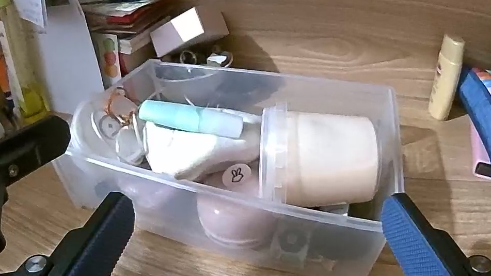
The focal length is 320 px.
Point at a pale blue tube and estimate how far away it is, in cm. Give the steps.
Location: (173, 115)
Edge pixels: (139, 109), (242, 126)
Apparent size = √((242 − 139)² + (126 − 109)²) = 104 px
Physical size ≈ 7.4 cm
Depth = focal length × physical size ÷ apparent size = 320 × 7.4 ÷ 104 = 22.8 cm
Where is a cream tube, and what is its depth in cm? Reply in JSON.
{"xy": [448, 66], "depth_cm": 31.2}
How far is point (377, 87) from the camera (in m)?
0.273
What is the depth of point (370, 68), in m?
0.393
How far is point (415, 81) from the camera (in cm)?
38.3
